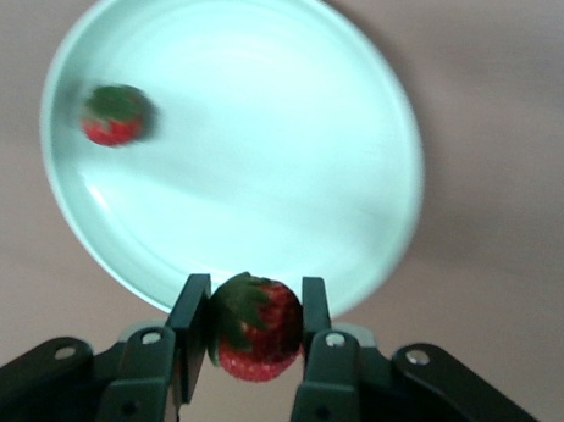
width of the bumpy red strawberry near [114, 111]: 1.3 inches
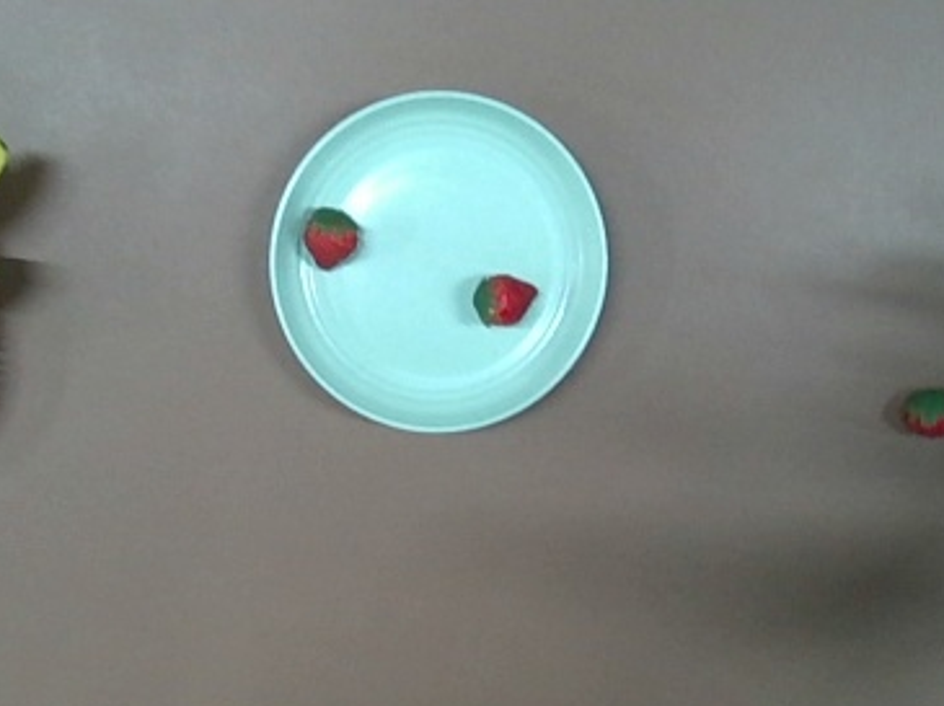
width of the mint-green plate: 7.9 inches
